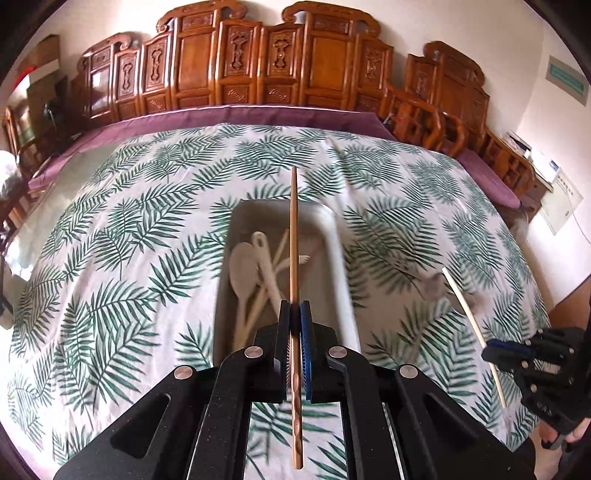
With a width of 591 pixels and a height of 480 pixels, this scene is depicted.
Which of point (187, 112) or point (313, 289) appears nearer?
point (313, 289)

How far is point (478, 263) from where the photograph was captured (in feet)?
1.053

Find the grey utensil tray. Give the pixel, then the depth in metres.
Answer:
(332, 236), 0.265 metres

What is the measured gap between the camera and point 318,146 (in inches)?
19.07

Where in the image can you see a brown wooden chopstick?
(294,236)

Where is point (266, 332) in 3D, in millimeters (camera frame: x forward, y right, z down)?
(96, -13, 36)

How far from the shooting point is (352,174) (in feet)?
1.392

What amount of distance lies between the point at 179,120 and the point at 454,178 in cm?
111.5

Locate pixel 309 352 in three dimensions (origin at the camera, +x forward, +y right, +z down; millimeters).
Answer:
(80, 5, 38)

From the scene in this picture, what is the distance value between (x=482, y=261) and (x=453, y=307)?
0.523 feet

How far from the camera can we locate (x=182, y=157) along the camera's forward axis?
42.0 cm

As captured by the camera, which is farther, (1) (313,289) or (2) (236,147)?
(2) (236,147)

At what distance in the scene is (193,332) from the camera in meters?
0.216

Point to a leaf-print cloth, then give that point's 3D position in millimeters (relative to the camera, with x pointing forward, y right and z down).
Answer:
(111, 259), at (254, -271, 11)

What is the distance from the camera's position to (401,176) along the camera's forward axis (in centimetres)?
45.0

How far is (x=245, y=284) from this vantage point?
241mm

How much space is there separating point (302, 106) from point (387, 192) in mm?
903

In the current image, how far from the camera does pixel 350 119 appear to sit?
0.925 meters

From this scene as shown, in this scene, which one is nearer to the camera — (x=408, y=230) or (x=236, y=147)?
(x=408, y=230)

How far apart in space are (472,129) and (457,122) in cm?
76.7
